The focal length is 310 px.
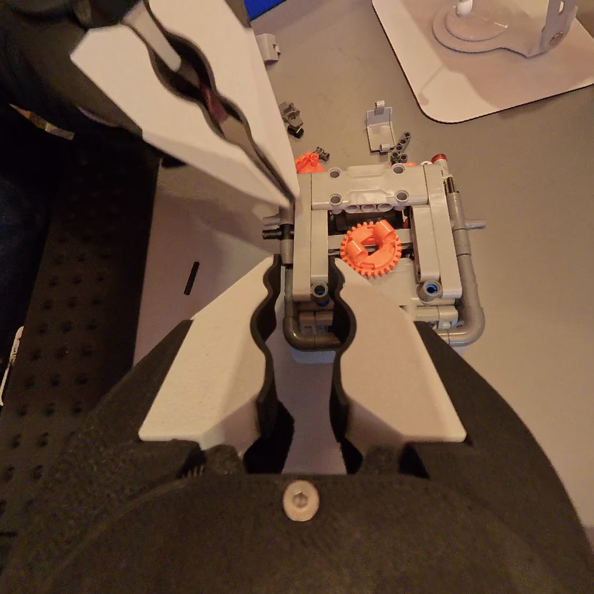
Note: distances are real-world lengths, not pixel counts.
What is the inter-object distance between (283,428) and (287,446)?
12 millimetres

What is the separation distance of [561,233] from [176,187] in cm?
34.6

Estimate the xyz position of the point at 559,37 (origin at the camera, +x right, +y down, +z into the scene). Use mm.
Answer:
(232, -229, 259)

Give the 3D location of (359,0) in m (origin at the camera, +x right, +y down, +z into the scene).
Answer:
(0.075, -0.355, 0.357)

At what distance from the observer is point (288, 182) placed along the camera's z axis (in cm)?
12.7

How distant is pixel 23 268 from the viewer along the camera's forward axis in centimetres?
29.0

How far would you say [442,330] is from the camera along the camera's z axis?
0.130 meters

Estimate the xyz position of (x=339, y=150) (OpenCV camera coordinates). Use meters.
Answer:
(0.041, -0.143, 0.295)

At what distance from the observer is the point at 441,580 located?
0.042m

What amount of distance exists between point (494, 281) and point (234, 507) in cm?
24.6

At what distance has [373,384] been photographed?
0.242 ft

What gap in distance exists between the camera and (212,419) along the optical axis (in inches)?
2.63

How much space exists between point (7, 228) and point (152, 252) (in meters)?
0.119

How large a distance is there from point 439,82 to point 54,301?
16.28 inches

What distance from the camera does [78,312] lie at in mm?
268

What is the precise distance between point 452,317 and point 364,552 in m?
0.107

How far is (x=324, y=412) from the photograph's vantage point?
22.5 centimetres

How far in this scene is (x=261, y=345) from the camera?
8.5 cm
